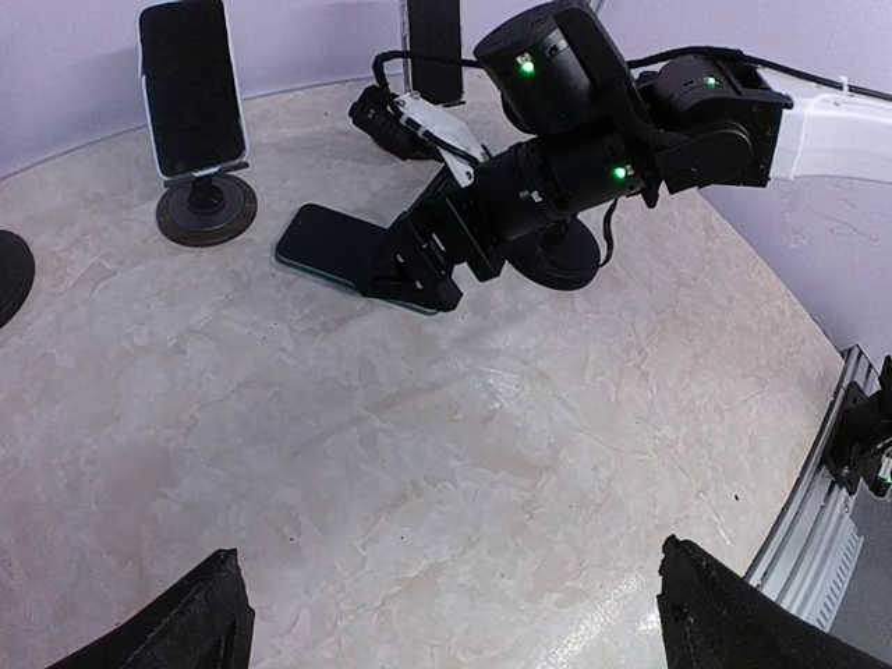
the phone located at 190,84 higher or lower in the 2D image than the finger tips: higher
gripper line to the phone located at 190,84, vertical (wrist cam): 12 cm up
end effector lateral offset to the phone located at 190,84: 19 cm left
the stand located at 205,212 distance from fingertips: 39 cm
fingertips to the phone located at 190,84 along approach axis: 30 cm
